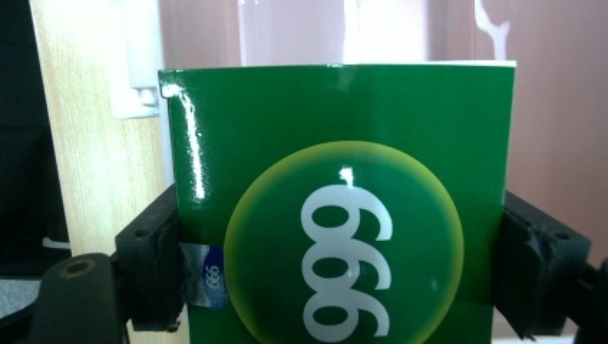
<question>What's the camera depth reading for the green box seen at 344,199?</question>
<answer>71 mm</answer>
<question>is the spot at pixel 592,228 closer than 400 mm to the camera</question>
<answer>Yes</answer>
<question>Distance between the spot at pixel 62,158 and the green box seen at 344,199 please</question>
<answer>239 mm</answer>
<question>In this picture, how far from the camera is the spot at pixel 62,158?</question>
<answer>223 mm</answer>
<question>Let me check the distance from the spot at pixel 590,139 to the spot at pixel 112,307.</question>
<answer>312 mm</answer>
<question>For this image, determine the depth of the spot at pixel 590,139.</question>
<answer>234 mm</answer>
